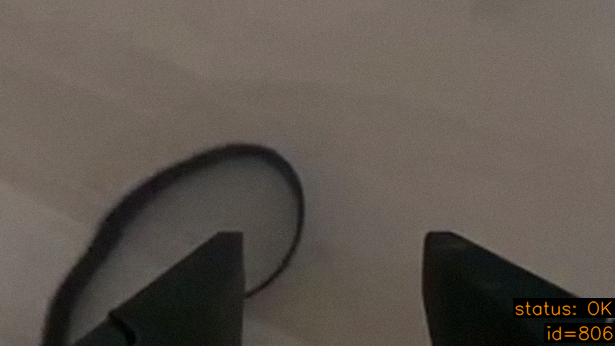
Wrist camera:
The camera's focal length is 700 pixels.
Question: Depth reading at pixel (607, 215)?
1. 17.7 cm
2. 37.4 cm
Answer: 1.

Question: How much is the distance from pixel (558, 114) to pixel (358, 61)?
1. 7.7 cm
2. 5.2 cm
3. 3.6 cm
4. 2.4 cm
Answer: 2.

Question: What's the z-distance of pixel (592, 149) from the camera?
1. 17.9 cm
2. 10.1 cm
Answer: 1.

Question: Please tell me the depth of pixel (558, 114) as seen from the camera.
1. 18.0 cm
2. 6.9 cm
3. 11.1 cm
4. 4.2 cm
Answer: 1.

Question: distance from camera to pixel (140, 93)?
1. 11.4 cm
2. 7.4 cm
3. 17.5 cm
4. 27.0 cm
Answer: 3.

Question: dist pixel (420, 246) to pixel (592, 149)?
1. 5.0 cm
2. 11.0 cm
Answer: 1.

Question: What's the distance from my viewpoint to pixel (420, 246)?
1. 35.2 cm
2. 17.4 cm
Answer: 2.

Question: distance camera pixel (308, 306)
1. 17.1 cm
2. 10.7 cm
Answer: 1.

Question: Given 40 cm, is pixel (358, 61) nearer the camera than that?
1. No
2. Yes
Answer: 2.

